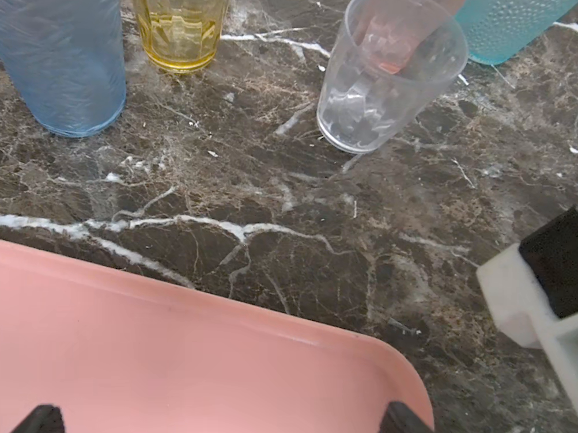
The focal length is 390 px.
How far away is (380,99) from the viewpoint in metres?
0.24

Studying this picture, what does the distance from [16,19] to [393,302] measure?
248 millimetres

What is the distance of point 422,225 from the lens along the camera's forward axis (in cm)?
28.5

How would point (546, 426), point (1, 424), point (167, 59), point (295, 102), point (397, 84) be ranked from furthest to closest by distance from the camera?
1. point (295, 102)
2. point (167, 59)
3. point (546, 426)
4. point (397, 84)
5. point (1, 424)

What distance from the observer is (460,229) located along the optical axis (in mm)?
292

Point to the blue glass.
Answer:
[40, 11]

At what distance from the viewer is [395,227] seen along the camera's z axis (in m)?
0.28

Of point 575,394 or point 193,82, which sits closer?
point 575,394

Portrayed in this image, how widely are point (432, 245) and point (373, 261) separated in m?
0.04

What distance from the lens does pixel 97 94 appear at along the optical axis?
0.22 m

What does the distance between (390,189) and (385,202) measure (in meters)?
0.01

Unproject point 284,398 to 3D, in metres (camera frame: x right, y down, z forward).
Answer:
(-0.004, 0.091, 0.213)

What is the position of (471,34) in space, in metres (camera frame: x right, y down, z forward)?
(0.148, -0.143, 0.354)

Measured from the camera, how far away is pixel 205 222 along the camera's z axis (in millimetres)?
243

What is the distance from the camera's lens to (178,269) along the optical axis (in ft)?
0.74

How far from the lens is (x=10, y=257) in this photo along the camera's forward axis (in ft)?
0.65

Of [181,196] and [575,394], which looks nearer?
[575,394]

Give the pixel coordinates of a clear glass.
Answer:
(376, 91)

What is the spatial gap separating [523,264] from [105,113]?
23.3cm
